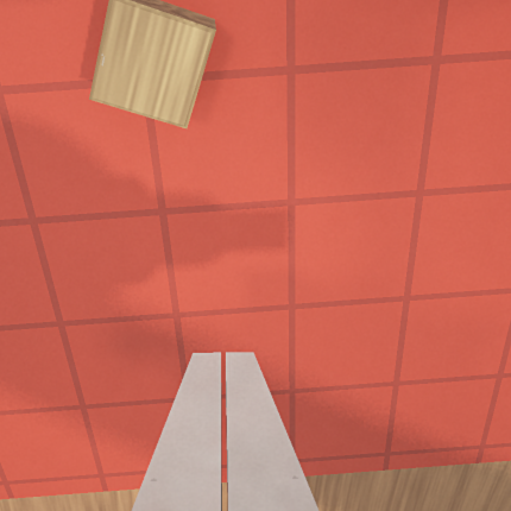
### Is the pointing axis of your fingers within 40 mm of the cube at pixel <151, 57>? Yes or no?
no

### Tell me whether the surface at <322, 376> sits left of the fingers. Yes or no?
no

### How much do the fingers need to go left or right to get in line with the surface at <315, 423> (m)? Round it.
right: 0.04 m

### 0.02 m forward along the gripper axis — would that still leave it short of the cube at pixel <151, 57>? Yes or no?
yes

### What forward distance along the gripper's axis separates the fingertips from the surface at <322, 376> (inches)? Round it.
3 in

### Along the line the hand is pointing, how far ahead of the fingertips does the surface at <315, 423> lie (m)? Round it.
0.07 m

